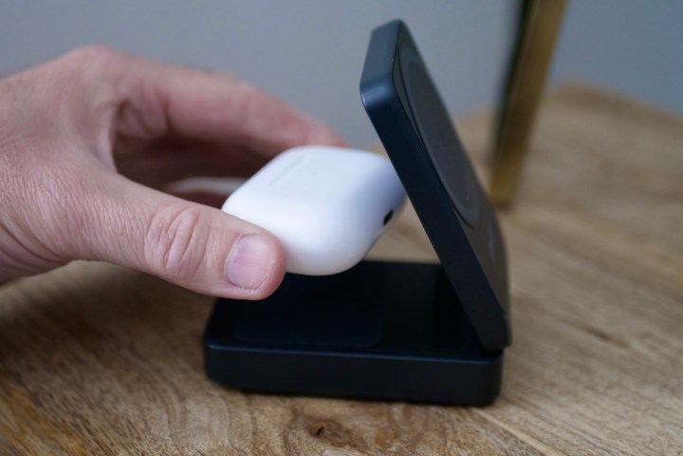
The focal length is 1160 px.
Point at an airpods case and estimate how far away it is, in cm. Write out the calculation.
Position in the image: (321, 205)
Edge pixels: (222, 209), (404, 199)
Span in pixels = √((404 − 222)² + (209 − 199)²) = 182 px
Actual span ≈ 4.9 cm
Depth = focal length × actual span ÷ span in pixels = 1160 × 4.9 ÷ 182 = 31.2 cm
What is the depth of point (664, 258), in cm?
41.0
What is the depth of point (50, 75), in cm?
36.3
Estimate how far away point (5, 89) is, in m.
0.35
